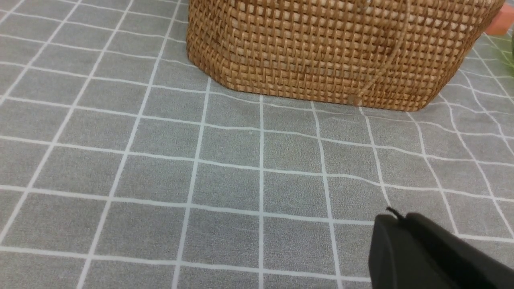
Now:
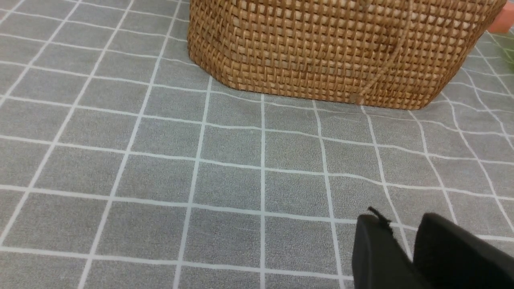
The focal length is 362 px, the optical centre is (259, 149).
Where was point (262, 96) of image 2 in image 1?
[260, 97]
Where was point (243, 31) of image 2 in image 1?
[242, 33]
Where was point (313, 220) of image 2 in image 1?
[312, 220]
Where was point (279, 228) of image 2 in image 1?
[278, 229]
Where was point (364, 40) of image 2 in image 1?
[362, 42]
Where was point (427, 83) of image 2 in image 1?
[424, 84]
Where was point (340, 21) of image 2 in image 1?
[338, 23]
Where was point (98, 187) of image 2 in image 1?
[97, 187]
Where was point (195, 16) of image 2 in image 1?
[194, 18]
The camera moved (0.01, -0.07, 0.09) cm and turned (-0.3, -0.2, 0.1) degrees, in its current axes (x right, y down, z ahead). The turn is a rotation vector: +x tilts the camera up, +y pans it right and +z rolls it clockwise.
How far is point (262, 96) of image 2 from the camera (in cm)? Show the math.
Same point in image 1: (260, 97)
Lens distortion: small
Without the rotation = (260, 97) rotated by (0.3, 0.2, -0.1) degrees = (261, 95)
Shift in x = 261 − 262 = -1 px, too small to triangulate
Depth by eye ≈ 32.8 cm
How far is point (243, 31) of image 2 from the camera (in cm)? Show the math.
Same point in image 1: (242, 33)
Lens distortion: small
Without the rotation = (242, 33) rotated by (0.3, 0.2, -0.1) degrees = (243, 31)
Shift in x = 243 − 243 = 0 px, too small to triangulate
Depth by eye ≈ 28.7 cm
